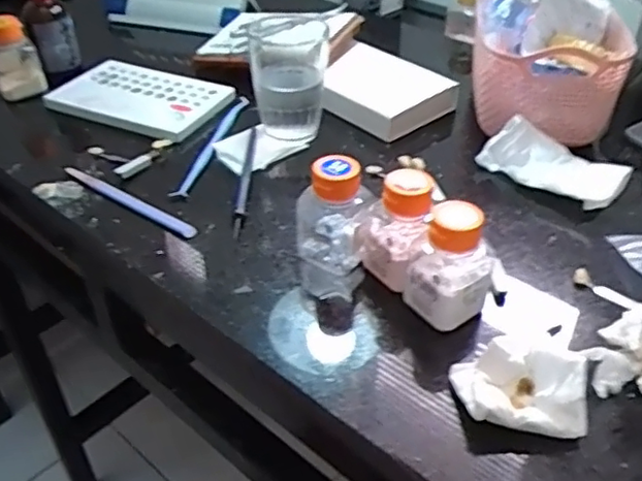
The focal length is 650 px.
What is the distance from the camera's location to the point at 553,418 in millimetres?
332

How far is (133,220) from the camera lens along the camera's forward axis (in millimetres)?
488

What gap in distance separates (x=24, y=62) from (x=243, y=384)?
43.9 cm

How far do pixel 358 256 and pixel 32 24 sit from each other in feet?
1.537

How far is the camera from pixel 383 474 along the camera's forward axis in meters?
0.348

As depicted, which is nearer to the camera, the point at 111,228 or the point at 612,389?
the point at 612,389

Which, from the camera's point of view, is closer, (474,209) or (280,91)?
(474,209)

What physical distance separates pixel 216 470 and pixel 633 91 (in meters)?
0.916

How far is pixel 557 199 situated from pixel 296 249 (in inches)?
8.03

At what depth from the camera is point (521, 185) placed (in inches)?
19.75

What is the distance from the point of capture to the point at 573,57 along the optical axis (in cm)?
49.7

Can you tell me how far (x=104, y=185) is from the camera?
52.1 centimetres

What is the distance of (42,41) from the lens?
674 millimetres

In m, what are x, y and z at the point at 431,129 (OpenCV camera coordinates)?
(0.100, -0.100, 0.591)

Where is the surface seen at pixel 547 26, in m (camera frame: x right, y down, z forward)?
(0.187, -0.177, 0.540)

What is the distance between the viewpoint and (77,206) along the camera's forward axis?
19.98 inches

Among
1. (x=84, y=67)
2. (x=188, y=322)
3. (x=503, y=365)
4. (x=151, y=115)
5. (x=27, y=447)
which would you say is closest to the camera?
(x=503, y=365)

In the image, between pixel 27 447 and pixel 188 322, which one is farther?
pixel 27 447

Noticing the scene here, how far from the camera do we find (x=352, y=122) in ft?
1.906

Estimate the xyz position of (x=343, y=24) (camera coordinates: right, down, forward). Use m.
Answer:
(0.022, -0.219, 0.662)

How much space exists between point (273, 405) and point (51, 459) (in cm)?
93.4

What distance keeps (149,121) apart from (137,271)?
19.8 centimetres

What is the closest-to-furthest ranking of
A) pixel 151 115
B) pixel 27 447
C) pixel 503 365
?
pixel 503 365 < pixel 151 115 < pixel 27 447
